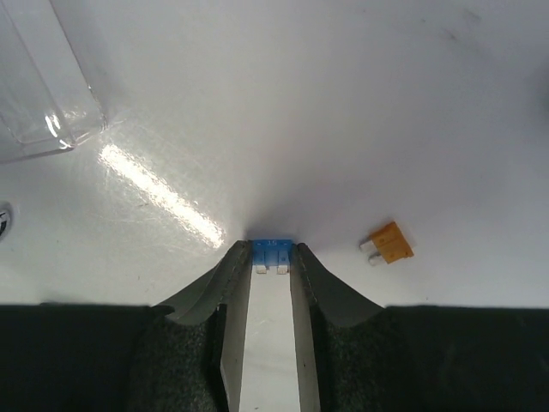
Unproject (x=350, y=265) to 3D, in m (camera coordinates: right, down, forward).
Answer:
(0.034, 0.027, 0.157)

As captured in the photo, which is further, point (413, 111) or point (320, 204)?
point (320, 204)

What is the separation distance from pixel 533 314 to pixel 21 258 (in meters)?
0.20

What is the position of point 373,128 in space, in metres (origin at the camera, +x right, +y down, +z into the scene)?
(0.036, -0.030, 0.124)

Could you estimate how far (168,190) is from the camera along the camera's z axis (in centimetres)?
14.0

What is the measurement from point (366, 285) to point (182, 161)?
0.10 m

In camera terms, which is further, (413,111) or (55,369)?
(413,111)

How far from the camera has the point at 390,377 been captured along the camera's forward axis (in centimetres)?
3.1

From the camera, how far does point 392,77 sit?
0.12 meters

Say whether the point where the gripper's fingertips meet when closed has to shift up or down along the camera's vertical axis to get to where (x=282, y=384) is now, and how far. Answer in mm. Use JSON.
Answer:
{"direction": "down", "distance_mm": 90}

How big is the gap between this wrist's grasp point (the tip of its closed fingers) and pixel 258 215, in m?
0.02

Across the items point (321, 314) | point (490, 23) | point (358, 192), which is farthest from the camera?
point (358, 192)

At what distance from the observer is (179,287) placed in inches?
6.58

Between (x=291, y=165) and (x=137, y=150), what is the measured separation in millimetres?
60

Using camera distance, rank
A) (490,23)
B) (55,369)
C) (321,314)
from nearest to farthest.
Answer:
(55,369) < (321,314) < (490,23)

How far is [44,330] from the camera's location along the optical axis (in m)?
0.03

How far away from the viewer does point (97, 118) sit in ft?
0.41

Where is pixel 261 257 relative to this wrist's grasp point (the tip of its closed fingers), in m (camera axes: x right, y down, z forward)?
(-0.001, 0.004, 0.000)

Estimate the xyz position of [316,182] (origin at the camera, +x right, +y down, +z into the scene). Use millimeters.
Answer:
(16, -10, 136)

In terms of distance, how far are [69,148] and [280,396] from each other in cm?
18.4

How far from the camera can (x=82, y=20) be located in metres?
0.11

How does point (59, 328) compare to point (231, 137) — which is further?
point (231, 137)

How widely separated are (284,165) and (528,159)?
94mm

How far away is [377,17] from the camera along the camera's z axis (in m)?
0.11

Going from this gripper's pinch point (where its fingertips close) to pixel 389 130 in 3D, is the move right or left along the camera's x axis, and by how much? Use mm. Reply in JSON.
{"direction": "right", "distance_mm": 47}

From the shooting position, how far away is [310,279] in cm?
9.7

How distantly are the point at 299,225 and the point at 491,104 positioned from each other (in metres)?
0.09
